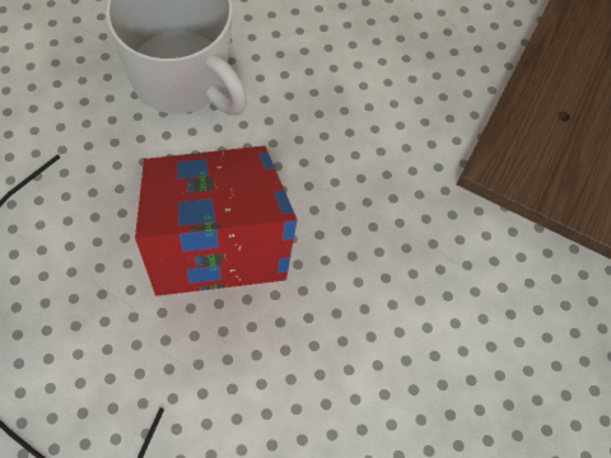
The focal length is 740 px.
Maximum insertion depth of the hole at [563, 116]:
0.5cm
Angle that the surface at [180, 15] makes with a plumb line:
5 deg
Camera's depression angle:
67 deg
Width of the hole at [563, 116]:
0.8cm
